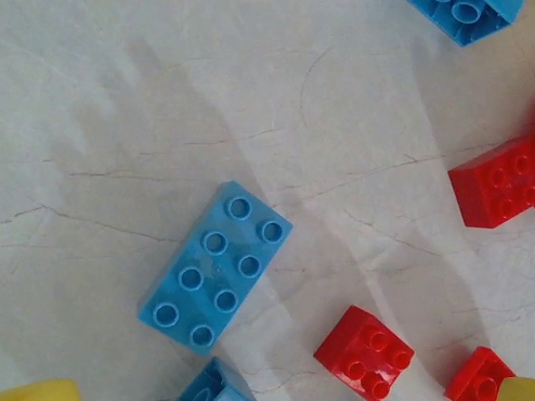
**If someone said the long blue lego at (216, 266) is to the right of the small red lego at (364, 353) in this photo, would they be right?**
no

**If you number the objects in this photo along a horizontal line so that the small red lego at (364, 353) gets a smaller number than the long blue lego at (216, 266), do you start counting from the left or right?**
right

